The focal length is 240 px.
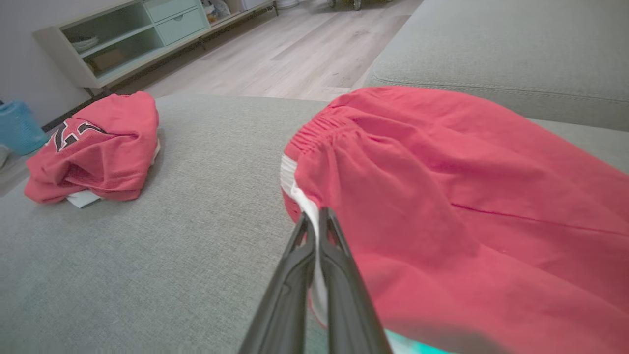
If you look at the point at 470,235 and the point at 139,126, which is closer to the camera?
the point at 470,235

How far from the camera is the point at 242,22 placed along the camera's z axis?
102.02 inches

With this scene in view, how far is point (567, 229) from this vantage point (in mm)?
120

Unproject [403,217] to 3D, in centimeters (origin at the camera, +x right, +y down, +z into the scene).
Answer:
(5.0, 1.1, 13.7)

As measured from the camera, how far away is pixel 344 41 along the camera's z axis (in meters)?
1.609

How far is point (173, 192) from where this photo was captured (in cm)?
24.0

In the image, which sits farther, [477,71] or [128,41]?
[128,41]

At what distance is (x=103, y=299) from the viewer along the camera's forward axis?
0.177m

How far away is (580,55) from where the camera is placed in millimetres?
337

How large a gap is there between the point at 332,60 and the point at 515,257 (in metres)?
1.524

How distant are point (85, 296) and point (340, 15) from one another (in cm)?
254.6

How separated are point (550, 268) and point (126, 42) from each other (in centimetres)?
238.7

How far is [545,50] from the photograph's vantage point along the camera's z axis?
0.357 meters

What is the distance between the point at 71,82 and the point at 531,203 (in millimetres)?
2388

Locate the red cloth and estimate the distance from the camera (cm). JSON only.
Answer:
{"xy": [442, 187], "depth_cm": 15.4}

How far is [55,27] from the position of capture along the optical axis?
1210 mm

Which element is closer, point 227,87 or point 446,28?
point 446,28

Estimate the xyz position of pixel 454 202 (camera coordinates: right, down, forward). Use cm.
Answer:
(8.7, 0.3, 15.0)
